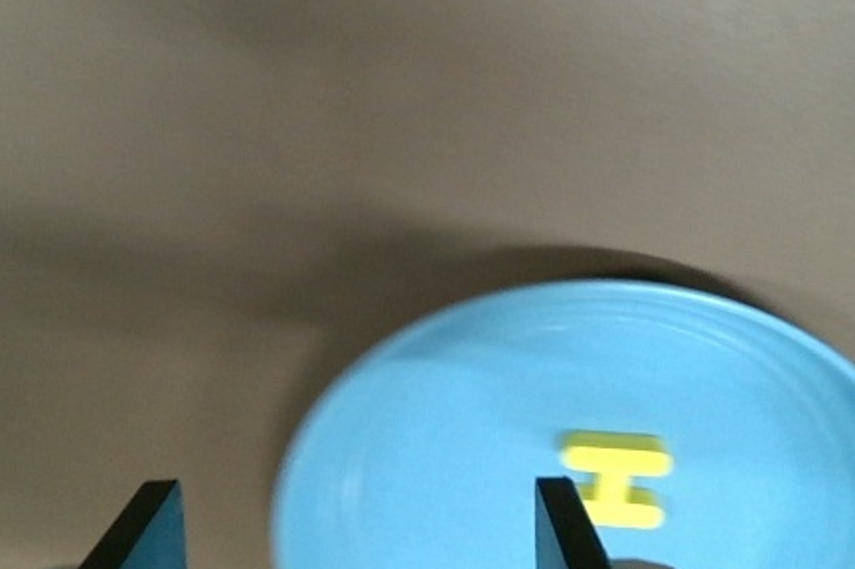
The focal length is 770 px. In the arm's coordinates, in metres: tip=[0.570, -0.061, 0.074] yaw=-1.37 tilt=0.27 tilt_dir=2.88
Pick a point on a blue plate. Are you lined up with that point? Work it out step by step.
Blue plate: at (425, 538)
Where the gripper would land: (394, 360)
Offset right in the picture ≈ 0.008 m
Offset up in the picture ≈ -0.078 m
Picture right, in the arm's axes = (cos(yaw), sin(yaw)) = (cos(-1.37), sin(-1.37)) = (0.199, -0.980)
Picture up, in the arm's axes = (-sin(yaw), cos(yaw)) = (0.980, 0.199)
Move = offset right · picture right + offset up · picture up = 0.008 · (0.199, -0.980) + (-0.078) · (0.980, 0.199) = (-0.075, -0.023) m
New position = tip + move = (0.570, -0.061) + (-0.075, -0.023) = (0.495, -0.084) m
Length of the move = √((-0.075)² + (-0.023)²) = 0.078 m
Lined up (within 0.02 m)? 0.078 ≥ 0.02, so no
